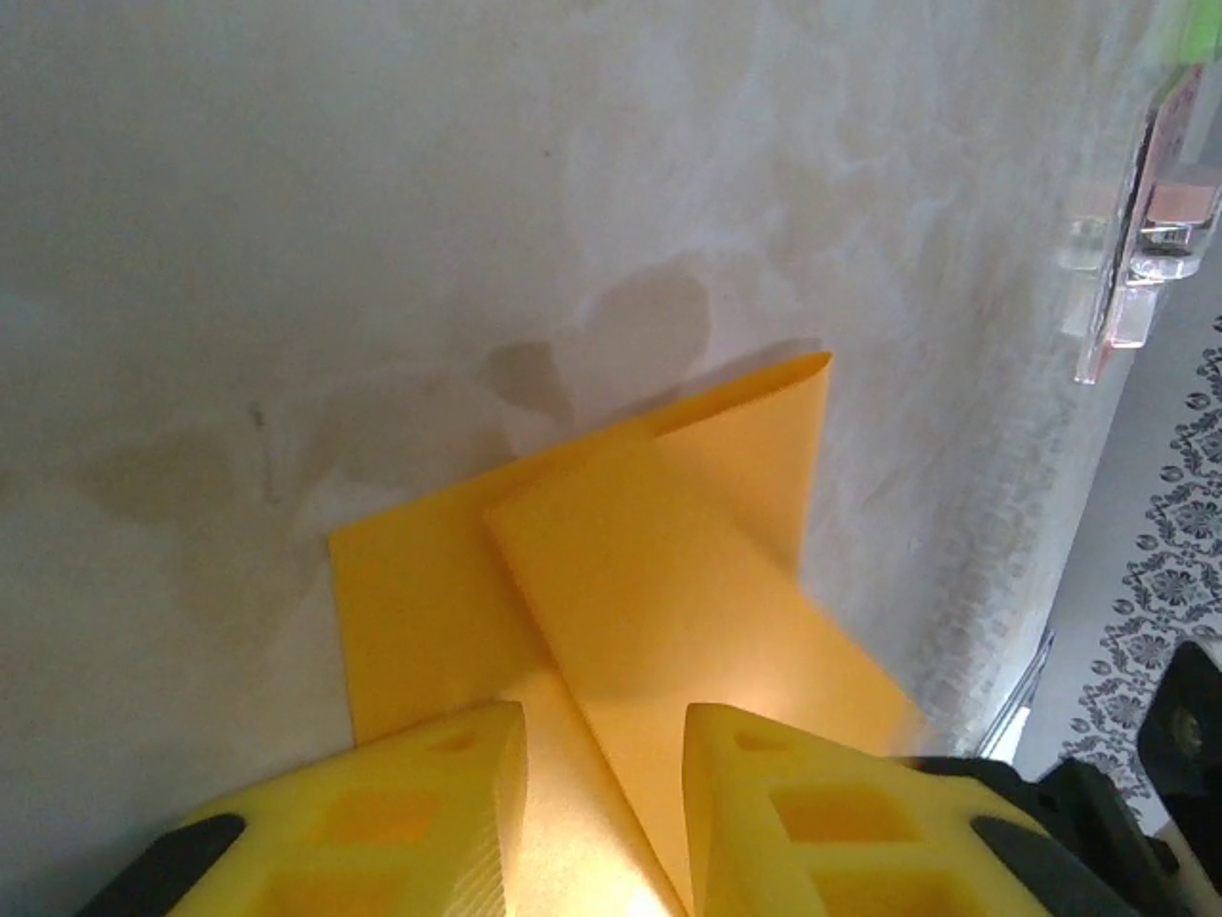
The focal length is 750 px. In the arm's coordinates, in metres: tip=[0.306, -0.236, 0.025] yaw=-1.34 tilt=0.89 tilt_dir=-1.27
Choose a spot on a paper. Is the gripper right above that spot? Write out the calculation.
Paper: at (650, 591)
Spot straight below the gripper: (544, 703)
Offset right in the picture ≈ 0.020 m
Offset up in the picture ≈ 0.008 m
Picture right, in the arm's axes = (cos(yaw), sin(yaw)) = (cos(-1.34), sin(-1.34)) = (0.229, -0.973)
Picture up, in the arm's axes = (-sin(yaw), cos(yaw)) = (0.973, 0.229)
Move = offset right · picture right + offset up · picture up = 0.020 · (0.229, -0.973) + 0.008 · (0.973, 0.229) = (0.012, -0.018) m
Target = tip + move = (0.306, -0.236) + (0.012, -0.018) = (0.318, -0.254) m
Distance to move = √(0.012² + (-0.018)²) = 0.022 m
Lined up (within 0.02 m)? 0.022 ≥ 0.02, so no
